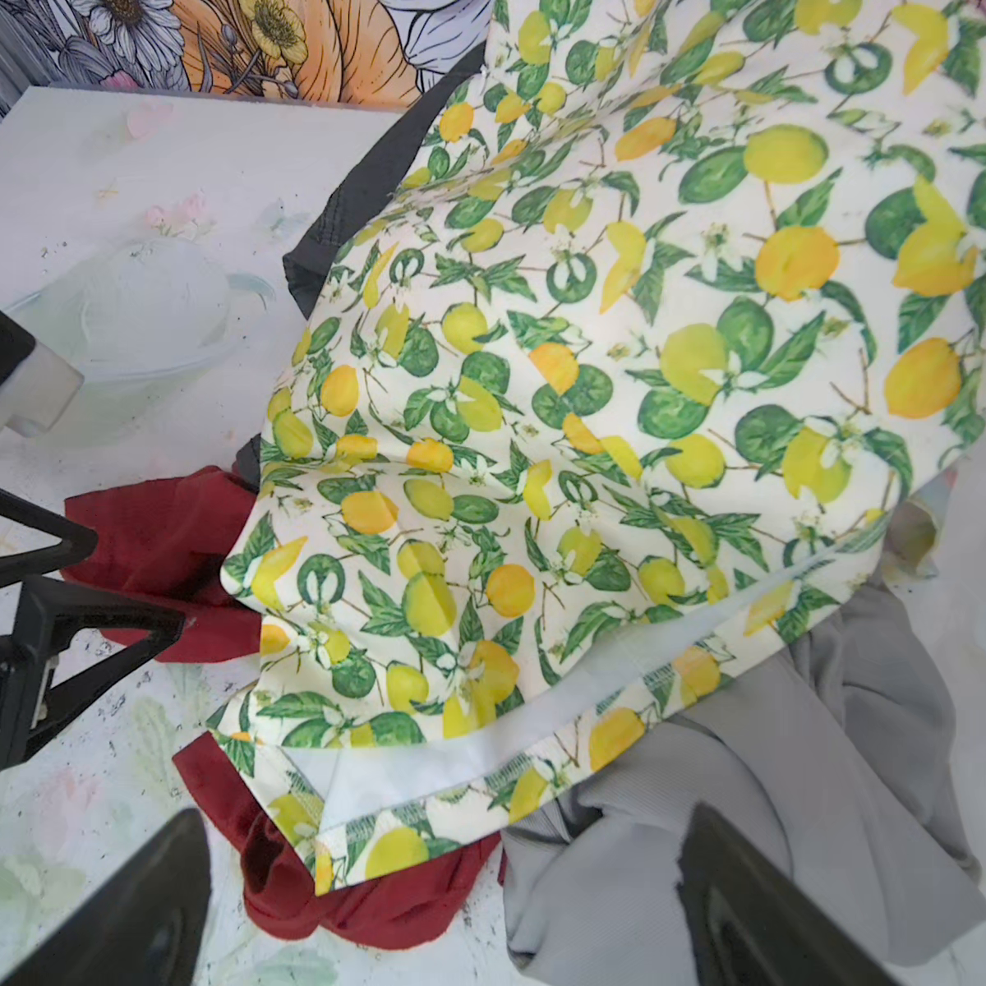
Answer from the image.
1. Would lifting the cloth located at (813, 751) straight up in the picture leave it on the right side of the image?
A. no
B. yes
B
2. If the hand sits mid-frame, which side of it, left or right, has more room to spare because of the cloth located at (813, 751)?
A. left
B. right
A
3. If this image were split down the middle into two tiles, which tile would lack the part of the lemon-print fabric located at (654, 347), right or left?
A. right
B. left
B
